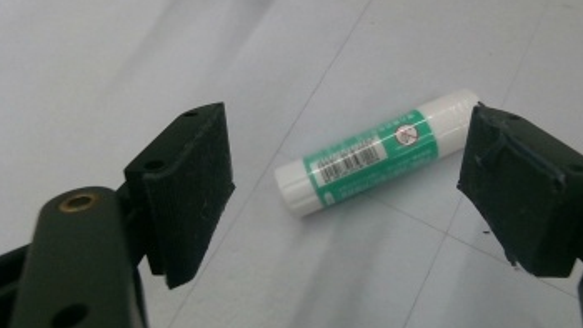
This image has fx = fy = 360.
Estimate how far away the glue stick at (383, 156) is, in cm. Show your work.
Real span ≈ 2.4 cm
Edge pixels: (371, 128), (393, 177)
Span in the image = √((393 − 371)² + (177 − 128)²) = 54 px
Distance = focal length × real span ÷ span in the image = 360 × 2.4 ÷ 54 = 16.0 cm
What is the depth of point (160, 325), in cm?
16.9
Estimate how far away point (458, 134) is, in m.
0.158
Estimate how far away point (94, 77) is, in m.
0.228
